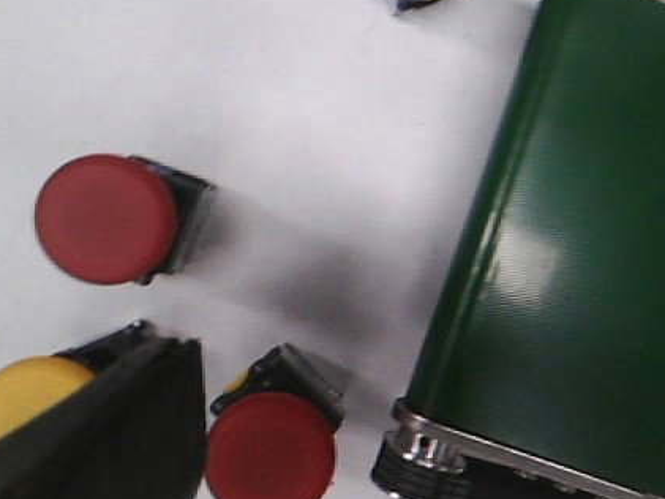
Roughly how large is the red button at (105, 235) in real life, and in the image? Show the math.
Real size ~ 3.6 cm
Endpoints: (105, 155), (105, 283)
Size in the image = 283 - 155 = 128 px
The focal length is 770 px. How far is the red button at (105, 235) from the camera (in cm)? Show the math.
Distance = focal length * real size / size in the image = 770 * 3.6 / 128 = 21.7 cm
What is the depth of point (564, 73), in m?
0.242
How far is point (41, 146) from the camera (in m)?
0.291
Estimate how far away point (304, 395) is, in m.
0.267
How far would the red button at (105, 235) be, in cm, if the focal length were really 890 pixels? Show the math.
Distance = focal length * real size / size in the image = 890 * 3.6 / 128 = 25.0 cm
